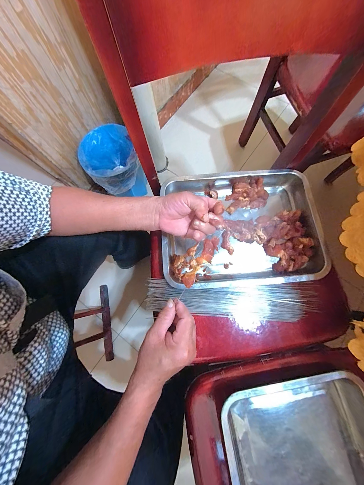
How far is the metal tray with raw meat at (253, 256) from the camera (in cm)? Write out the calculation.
Edge pixels: (161, 235), (324, 235)
Actual span ≈ 38.2 cm
Apparent span = 324 - 161 = 163 px
Focal length ≈ 170 px
Distance from the camera = focal length × actual span / apparent span = 170 × 38.2 / 163 = 39.8 cm
